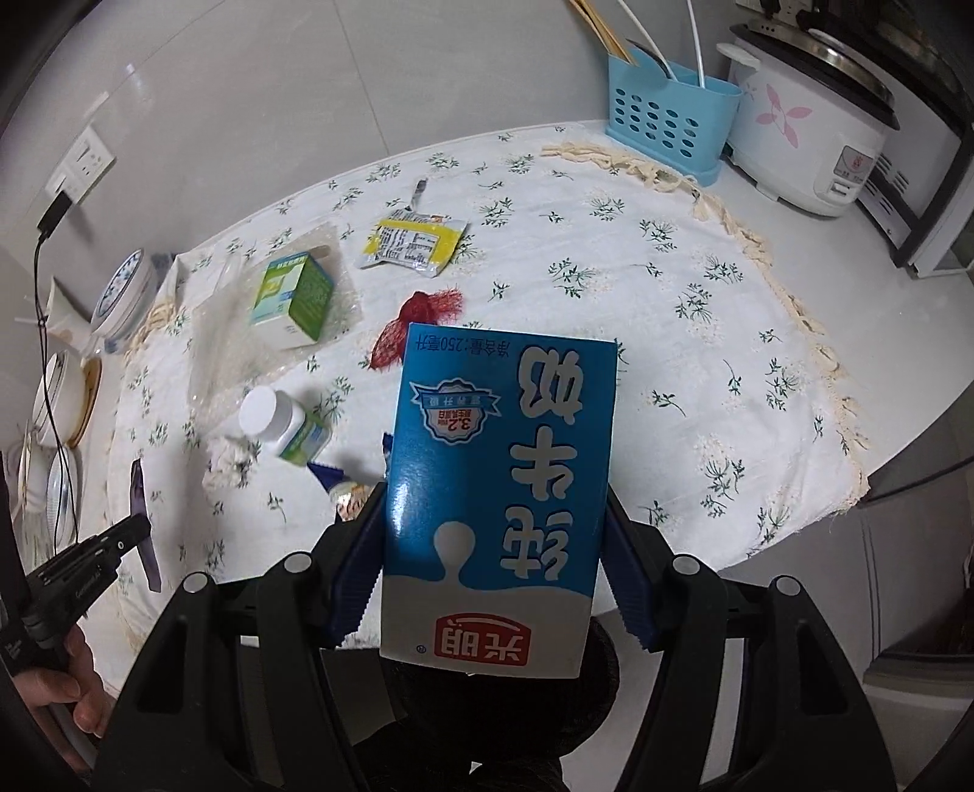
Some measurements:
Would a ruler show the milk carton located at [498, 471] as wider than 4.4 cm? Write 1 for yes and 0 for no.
1

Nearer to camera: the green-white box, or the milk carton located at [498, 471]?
The milk carton

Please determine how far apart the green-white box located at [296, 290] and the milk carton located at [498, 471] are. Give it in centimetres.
About 26.6 cm

